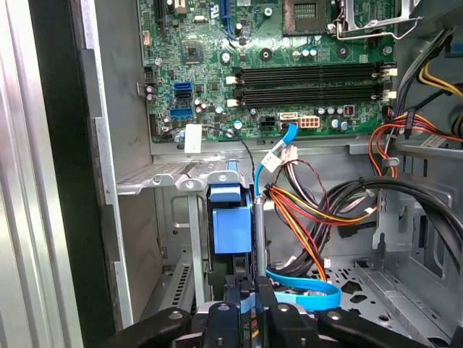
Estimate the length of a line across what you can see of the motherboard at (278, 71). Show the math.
Real span: about 23.3 cm
Edge pixels: (145, 71), (390, 71)
Span in pixels = 390 - 145 = 245 px
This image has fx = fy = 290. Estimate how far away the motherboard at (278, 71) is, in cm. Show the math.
Distance = focal length * real span / span in pixels = 290 * 23.3 / 245 = 27.6 cm
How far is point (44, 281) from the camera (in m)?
0.15
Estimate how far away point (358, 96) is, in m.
0.28
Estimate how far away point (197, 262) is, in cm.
16.8
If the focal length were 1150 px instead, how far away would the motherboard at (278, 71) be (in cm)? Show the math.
Distance = focal length * real span / span in pixels = 1150 * 23.3 / 245 = 109.4 cm
